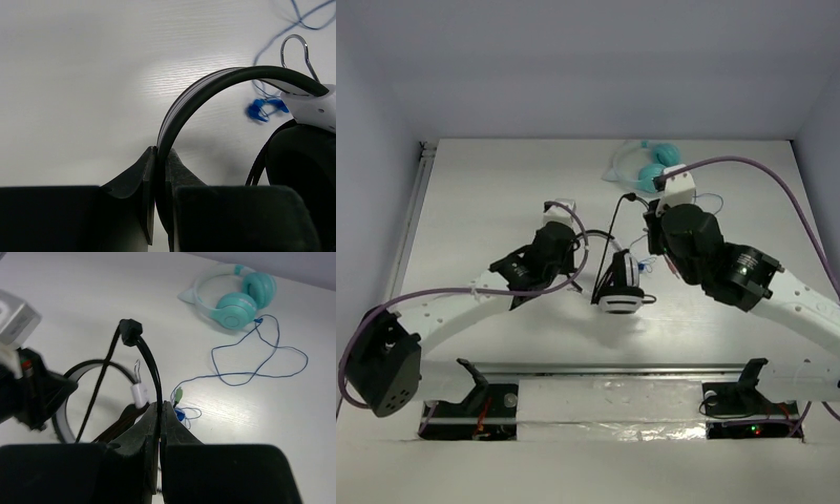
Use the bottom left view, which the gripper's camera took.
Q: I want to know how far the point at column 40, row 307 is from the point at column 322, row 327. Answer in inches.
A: about 27.9 inches
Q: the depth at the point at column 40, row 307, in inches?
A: about 20.4 inches
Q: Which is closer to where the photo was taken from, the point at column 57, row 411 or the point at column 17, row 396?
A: the point at column 17, row 396
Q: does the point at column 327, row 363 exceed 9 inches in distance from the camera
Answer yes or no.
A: yes
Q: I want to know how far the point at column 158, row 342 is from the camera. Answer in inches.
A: about 19.3 inches
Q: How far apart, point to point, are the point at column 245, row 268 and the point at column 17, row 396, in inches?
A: about 22.1 inches
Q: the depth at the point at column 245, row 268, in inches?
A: about 20.7 inches
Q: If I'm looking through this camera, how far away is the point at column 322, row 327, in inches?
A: about 20.2 inches
